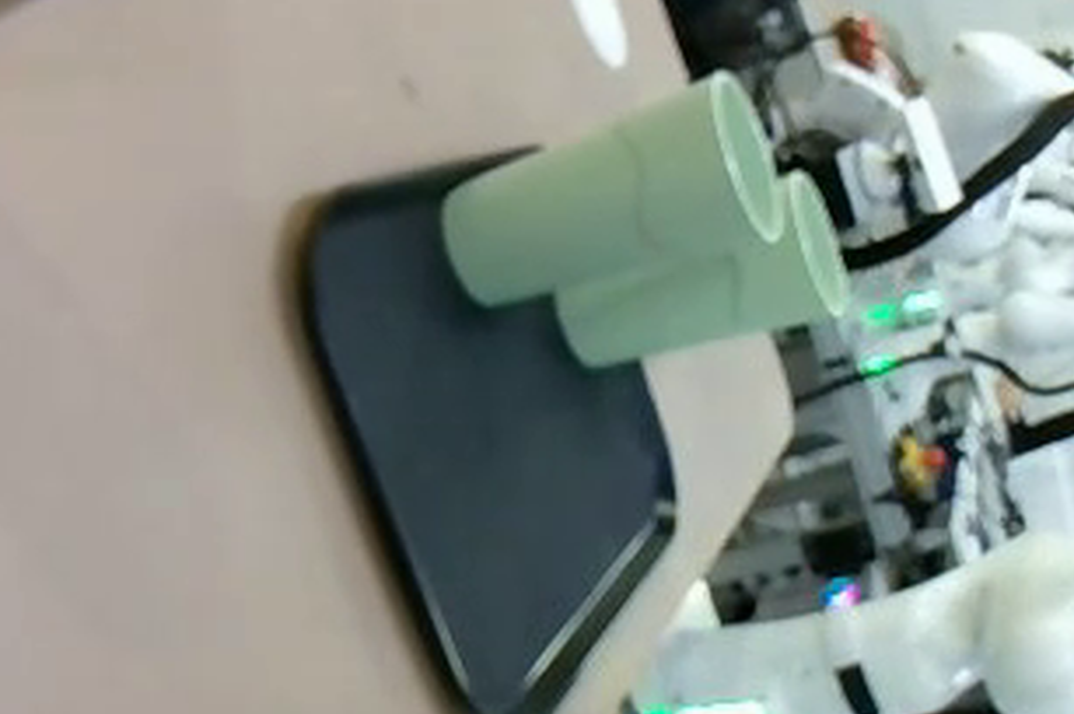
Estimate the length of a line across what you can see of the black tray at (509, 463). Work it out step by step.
Physical span ≈ 26.0 cm
Edges: (408, 178), (587, 656)
Span in pixels = √((587 − 408)² + (656 − 178)²) = 510 px
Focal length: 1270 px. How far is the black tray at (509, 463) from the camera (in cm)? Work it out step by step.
Distance from the camera = focal length × physical span / span in pixels = 1270 × 26.0 / 510 = 64.7 cm
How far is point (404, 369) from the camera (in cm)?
57.2
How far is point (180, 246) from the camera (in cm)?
44.4
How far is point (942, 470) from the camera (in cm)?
259.3
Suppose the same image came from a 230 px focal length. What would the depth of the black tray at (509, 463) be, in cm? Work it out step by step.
Distance from the camera = focal length × physical span / span in pixels = 230 × 26.0 / 510 = 11.7 cm
